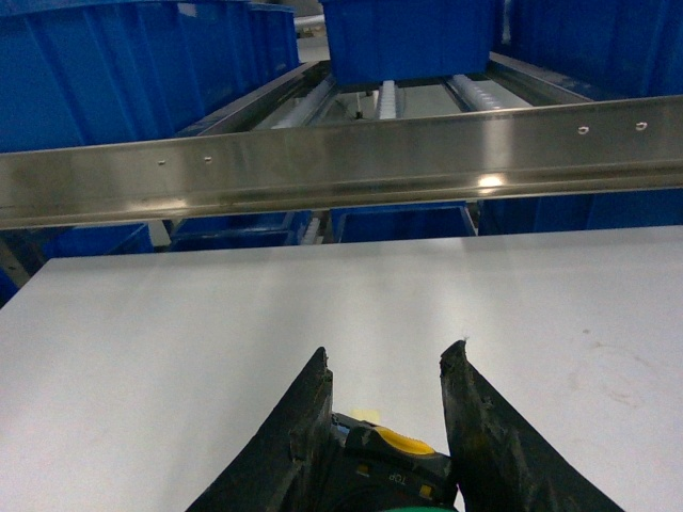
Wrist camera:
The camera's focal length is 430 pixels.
From this vantage point, how far off is the surface at (x=72, y=313), in millimeters? Number only.
547
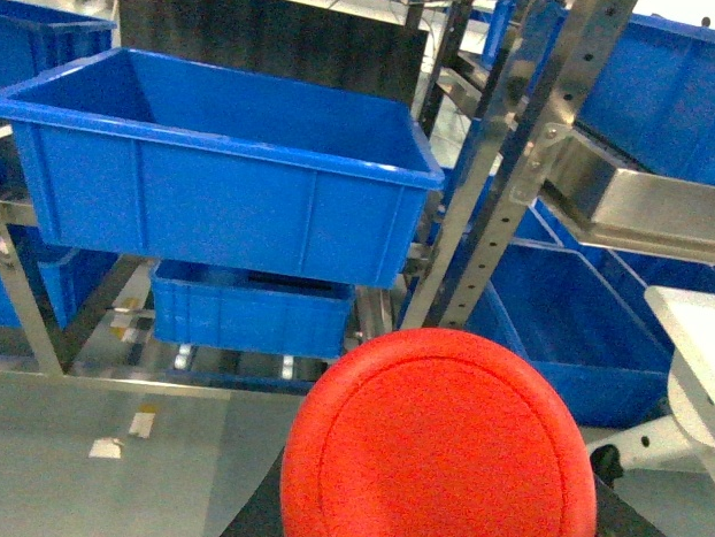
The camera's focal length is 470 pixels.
From this vantage point, how far off is the surface at (x=59, y=281), in millimeters? Number only.
889
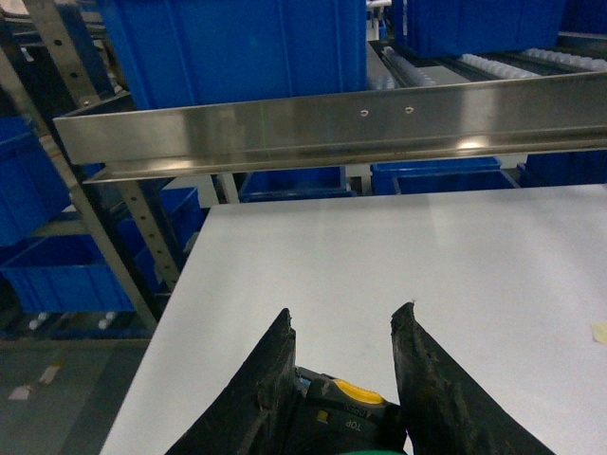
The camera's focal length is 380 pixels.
From this vantage point, how far off is the surface at (x=310, y=106), in millimeters? Number only.
489
